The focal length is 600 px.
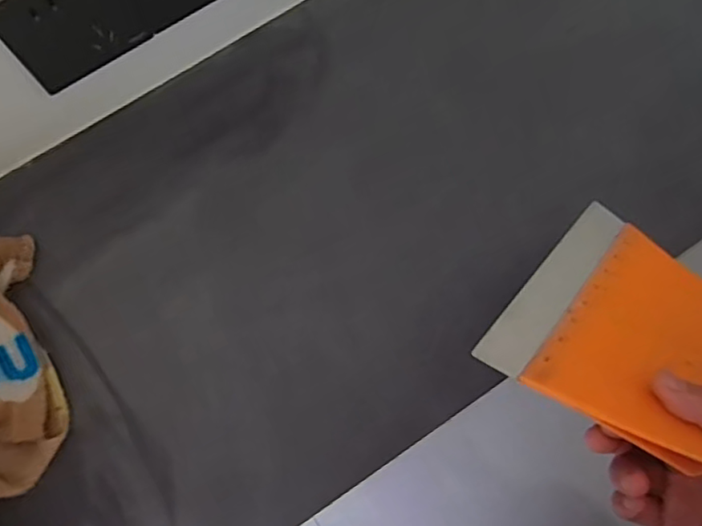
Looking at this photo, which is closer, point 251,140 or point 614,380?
point 614,380

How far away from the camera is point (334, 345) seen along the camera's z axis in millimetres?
443

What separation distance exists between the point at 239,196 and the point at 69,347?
0.560ft

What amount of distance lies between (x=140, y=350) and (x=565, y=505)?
491 mm

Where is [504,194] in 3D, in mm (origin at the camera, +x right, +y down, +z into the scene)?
(119, -52, 470)

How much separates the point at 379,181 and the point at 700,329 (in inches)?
9.96

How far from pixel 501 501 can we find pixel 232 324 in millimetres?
409

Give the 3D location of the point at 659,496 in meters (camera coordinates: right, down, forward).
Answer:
(0.170, 0.129, 0.320)

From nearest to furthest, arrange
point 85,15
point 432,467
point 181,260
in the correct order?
1. point 85,15
2. point 181,260
3. point 432,467

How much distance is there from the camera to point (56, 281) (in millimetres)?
457

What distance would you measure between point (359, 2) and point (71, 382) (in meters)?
0.374

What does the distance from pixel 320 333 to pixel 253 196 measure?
0.406ft

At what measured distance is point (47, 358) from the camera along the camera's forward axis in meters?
0.427

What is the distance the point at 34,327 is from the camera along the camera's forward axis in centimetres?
44.6

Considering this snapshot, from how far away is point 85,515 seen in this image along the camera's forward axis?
0.411 m

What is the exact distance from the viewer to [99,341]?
44.2 centimetres

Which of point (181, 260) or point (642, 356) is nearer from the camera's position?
point (642, 356)

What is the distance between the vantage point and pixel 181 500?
0.413 m

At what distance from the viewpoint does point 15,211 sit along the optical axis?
47.1 cm

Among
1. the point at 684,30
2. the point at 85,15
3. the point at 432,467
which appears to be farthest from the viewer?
the point at 684,30

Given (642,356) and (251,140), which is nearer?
(642,356)

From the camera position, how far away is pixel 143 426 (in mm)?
425

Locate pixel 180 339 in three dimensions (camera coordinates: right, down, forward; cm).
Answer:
(-12.7, 5.8, 44.4)
